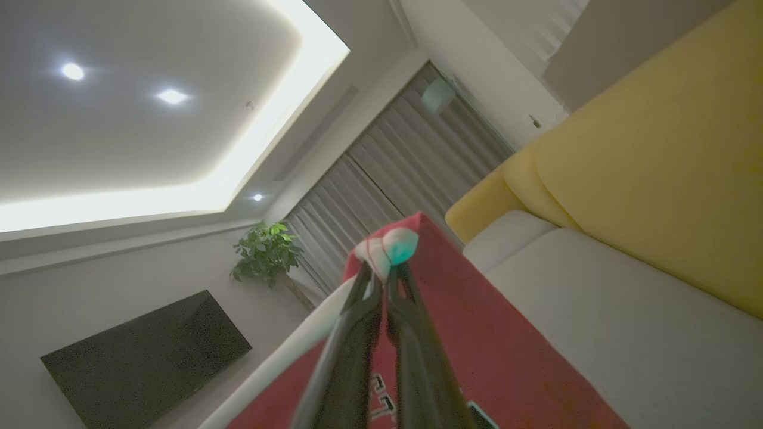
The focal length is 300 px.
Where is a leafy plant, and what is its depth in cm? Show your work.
Pixel: (266, 248)
Edge pixels: (233, 247), (296, 257)
Apparent span = sqrt((296 - 233)^2 + (257 - 247)^2) = 64 px
True span: about 67.1 cm
Distance = focal length * true span / apparent span = 300 * 67.1 / 64 = 314.5 cm
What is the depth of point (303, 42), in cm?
217.5
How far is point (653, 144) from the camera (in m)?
0.404
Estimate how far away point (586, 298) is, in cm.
65.3
